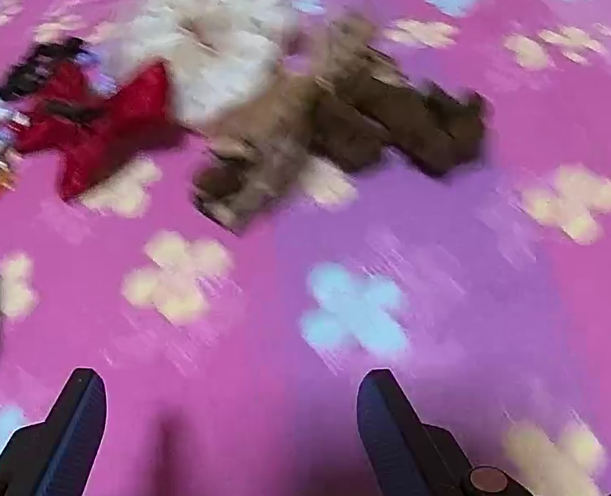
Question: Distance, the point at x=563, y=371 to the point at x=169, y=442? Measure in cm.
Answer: approx 13.5 cm

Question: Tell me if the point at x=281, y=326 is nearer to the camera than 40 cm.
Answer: yes

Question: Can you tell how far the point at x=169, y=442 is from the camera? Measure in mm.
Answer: The depth is 150 mm.

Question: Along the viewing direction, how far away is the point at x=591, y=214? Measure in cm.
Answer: It's 19.7 cm away.

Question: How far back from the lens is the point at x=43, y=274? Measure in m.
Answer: The point at x=43, y=274 sits about 0.197 m away.

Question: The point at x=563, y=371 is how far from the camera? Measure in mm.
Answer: That's 156 mm.

